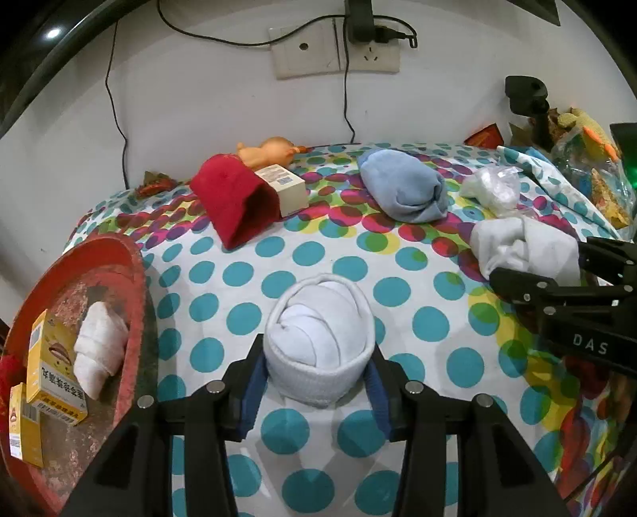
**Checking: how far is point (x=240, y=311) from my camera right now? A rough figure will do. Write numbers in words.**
Sixteen centimetres.

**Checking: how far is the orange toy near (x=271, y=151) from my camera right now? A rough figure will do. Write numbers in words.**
Twenty-five centimetres.

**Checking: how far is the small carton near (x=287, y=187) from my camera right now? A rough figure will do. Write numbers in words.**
Twenty centimetres.

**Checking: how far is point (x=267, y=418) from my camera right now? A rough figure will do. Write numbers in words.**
Eleven centimetres.

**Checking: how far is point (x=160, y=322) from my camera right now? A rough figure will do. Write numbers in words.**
Sixteen centimetres.

